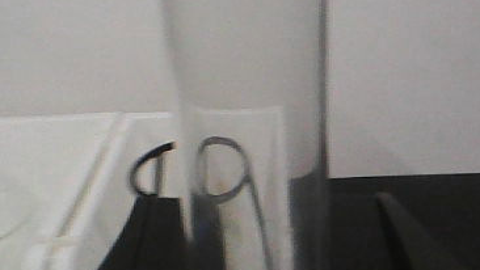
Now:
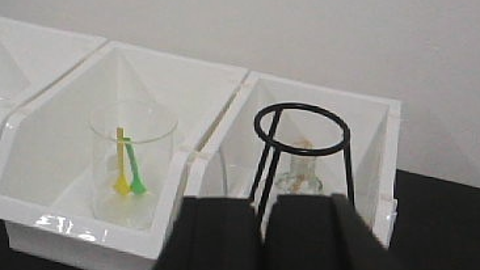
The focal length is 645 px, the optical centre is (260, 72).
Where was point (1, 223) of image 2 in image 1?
out of view
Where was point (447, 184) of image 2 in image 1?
[369, 180]
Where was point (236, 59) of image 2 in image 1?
[102, 103]
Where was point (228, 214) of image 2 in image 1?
on the gripper
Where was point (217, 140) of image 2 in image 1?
[86, 215]
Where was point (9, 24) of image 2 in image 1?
out of view
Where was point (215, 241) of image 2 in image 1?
on the gripper
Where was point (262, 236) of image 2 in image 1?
on the gripper
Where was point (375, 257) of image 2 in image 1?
on the gripper
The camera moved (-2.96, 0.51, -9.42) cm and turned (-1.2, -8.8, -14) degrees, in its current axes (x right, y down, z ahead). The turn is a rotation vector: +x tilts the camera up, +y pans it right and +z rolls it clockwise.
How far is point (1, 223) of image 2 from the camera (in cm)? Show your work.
In image 1: out of view, so can't triangulate
Estimated depth ~ 57.6 cm
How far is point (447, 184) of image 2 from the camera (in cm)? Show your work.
In image 1: (369, 180)
Lens distortion: small
Corrected for the turn = (369, 180) rotated by (1.2, 8.8, 14) degrees = (444, 206)
Parallax in y = 206 - 184 = 22 px
Pixels from centre = 206 - 72 = 134 px
Depth = (focal length * move down - pixels from centre * move ahead) / parallax = (645 * 0.51 - 134 * (-9.42)) / 22 = (328.95 - (-1262.28)) / 22 = 1591.23 / 22 = 72.3 cm
